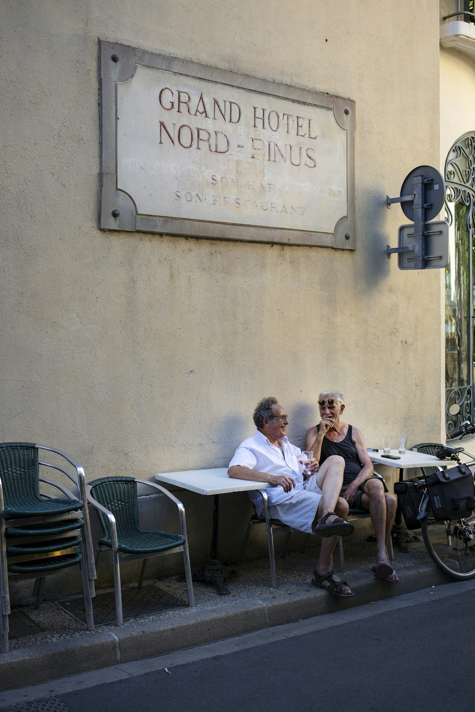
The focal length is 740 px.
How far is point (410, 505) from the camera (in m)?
5.848
